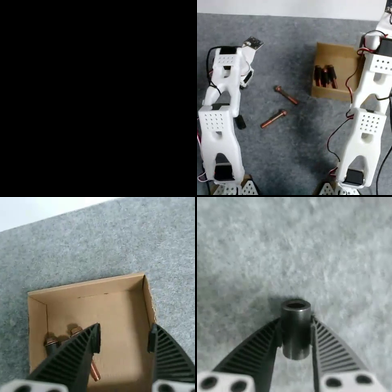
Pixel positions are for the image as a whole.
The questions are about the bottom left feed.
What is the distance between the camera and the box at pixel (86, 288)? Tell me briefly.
Approximately 9.6 inches.
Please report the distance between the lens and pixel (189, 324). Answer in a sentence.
That's 9.6 inches.
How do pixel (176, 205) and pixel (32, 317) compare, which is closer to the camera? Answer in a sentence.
It's pixel (32, 317).
